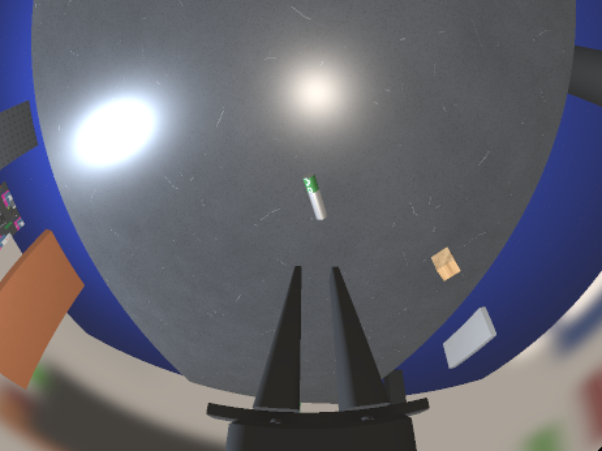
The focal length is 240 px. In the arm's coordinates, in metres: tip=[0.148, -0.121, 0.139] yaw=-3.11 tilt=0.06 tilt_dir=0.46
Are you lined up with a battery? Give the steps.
Battery: pixel (314, 196)
Spot straight below the gripper: (317, 205)
Error right in the image ≈ -0.003 m
Error up in the image ≈ 0.009 m
Image right, in the arm's axes = (cos(yaw), sin(yaw)) = (cos(-3.11), sin(-3.11)) = (-1.000, -0.032)
Image up, in the arm's axes = (-sin(yaw), cos(yaw)) = (0.032, -1.000)
Move = error right × image right + error up × image up = -0.003 × (-1.000, -0.032) + 0.009 × (0.032, -1.000) = (0.003, -0.009) m
New position = tip + move = (0.148, -0.121) + (0.003, -0.009) = (0.151, -0.130) m
Distance to move = √(0.003² + (-0.009)²) = 0.009 m
Lined up (within 0.02 m)? 0.009 < 0.02, so yes
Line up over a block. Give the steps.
Block: pixel (446, 263)
Spot straight below the gripper: (317, 205)
Error right in the image ≈ 0.150 m
Error up in the image ≈ -0.063 m
Image right, in the arm's axes = (cos(yaw), sin(yaw)) = (cos(-3.11), sin(-3.11)) = (-1.000, -0.032)
Image up, in the arm's axes = (-sin(yaw), cos(yaw)) = (0.032, -1.000)
Move = error right × image right + error up × image up = 0.150 × (-1.000, -0.032) + (-0.063) × (0.032, -1.000) = (-0.152, 0.058) m
New position = tip + move = (0.148, -0.121) + (-0.152, 0.058) = (-0.004, -0.063) m
Distance to move = √((-0.152)² + 0.058²) = 0.163 m
Lined up before the move (within 0.02 m)? 0.163 ≥ 0.02, so no
